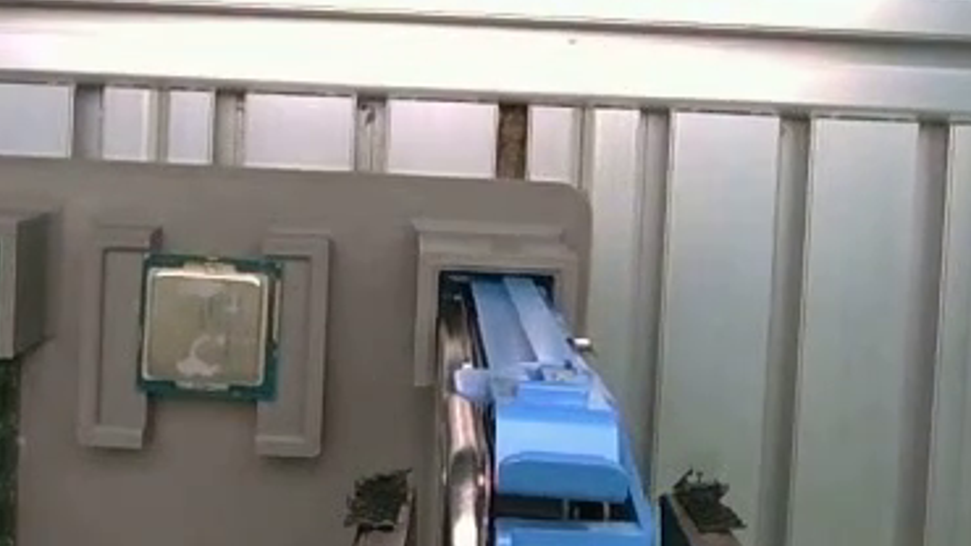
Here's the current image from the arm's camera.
- Rebuilding this photo as paper cutout layers, should the disk be placed behind the processor chip seen at (208, 329)?
- no
- Is it false that the disk is closer to the camera than the processor chip seen at (208, 329)?
- no
- If this picture were rotated 180 degrees, would the disk end up to the right or left of the processor chip seen at (208, 329)?
- left
- Suppose the disk gets packed so it sits right over the processor chip seen at (208, 329). In the photo, does the disk move left or right?
- left
